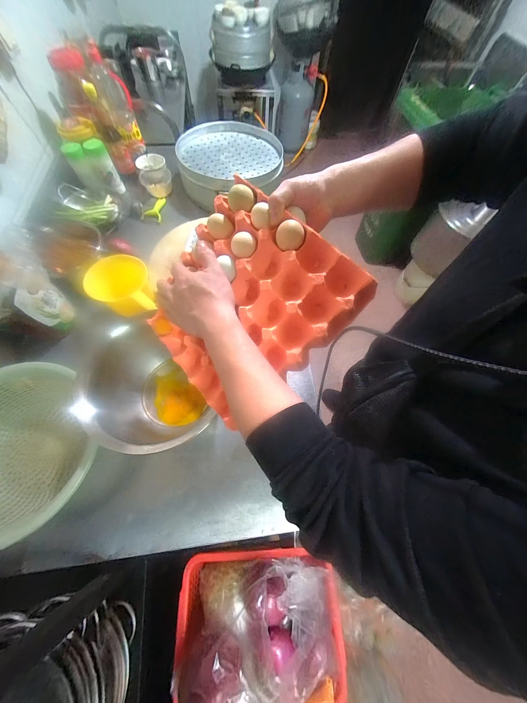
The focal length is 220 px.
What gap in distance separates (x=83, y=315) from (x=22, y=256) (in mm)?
185

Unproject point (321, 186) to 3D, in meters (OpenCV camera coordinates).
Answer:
(0.084, -0.236, 0.320)

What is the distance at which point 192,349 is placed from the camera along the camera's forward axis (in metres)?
0.395

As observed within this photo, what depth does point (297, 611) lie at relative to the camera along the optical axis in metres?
0.378

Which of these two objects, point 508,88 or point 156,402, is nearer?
point 156,402

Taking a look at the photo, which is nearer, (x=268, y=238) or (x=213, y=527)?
(x=268, y=238)

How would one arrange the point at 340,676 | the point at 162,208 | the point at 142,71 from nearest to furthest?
the point at 340,676 < the point at 162,208 < the point at 142,71

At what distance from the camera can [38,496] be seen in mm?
469

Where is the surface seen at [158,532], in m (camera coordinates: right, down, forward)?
(-0.217, 0.374, 0.461)

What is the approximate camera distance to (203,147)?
86.6cm

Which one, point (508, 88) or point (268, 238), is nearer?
point (268, 238)

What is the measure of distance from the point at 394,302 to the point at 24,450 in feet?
6.991

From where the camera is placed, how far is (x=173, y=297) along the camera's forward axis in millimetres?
321

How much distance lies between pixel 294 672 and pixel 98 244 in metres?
1.016

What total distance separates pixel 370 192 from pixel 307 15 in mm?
2507

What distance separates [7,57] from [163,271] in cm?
75.8

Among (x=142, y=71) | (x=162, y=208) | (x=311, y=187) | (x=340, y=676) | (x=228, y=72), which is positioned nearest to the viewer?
(x=311, y=187)

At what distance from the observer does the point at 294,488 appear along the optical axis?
19.0 centimetres

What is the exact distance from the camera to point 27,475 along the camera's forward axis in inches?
19.20

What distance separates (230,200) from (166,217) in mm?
644

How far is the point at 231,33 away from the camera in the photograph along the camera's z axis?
4.483ft

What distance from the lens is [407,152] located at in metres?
0.317

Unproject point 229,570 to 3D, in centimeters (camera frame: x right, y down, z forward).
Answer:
(-7.2, 46.9, 47.9)
